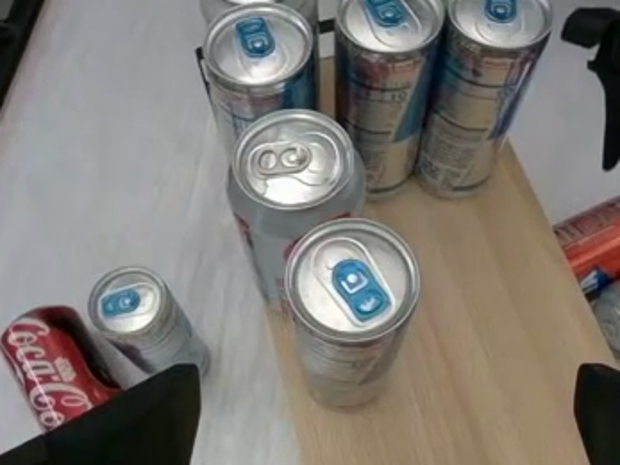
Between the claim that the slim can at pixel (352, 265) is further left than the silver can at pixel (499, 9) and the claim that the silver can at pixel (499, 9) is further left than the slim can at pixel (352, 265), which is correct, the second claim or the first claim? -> The first claim.
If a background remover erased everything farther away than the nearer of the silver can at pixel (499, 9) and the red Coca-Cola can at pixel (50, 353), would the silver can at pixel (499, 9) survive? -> Yes.
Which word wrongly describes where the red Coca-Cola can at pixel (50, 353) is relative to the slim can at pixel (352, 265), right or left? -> Right.
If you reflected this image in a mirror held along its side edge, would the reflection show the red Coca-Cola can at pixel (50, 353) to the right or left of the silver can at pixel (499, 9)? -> Right.
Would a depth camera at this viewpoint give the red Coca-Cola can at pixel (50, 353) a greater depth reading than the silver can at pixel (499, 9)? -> Yes.
